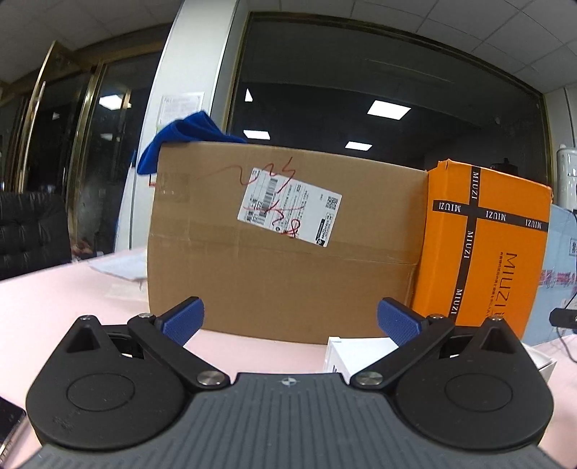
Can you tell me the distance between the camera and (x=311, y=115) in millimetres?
3641

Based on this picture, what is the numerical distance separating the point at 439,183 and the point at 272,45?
2791 millimetres

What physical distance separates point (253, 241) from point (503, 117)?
13.965ft

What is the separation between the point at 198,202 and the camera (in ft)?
1.206

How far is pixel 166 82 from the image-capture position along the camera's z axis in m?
1.514

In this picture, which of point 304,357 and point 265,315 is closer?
point 304,357

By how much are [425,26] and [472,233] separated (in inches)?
94.75

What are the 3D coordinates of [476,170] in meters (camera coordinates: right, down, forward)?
(0.243, -0.085, 0.282)

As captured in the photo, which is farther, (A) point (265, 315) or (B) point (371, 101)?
(B) point (371, 101)

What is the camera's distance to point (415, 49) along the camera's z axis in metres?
1.990

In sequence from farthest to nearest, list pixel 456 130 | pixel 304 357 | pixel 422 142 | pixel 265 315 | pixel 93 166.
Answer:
pixel 422 142 > pixel 456 130 > pixel 93 166 > pixel 265 315 > pixel 304 357

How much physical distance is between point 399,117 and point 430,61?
148.5 centimetres

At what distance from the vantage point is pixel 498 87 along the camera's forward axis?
2.086m

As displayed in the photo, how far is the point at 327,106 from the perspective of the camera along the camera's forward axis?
355.3 centimetres

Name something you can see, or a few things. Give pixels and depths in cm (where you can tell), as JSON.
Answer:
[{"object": "pink table", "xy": [71, 296], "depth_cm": 38.9}, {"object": "blue cloth", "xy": [180, 138], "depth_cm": 35.3}, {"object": "white box", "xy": [360, 351]}, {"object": "big brown cardboard box", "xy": [281, 274], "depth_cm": 37.5}, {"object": "orange MIUZI box", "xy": [483, 253], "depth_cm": 29.1}, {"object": "white shipping label", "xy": [289, 206], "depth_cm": 36.7}]

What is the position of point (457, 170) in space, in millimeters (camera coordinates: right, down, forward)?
(213, -82, 288)

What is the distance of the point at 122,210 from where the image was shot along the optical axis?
184.3cm

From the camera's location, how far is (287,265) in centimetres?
37.3
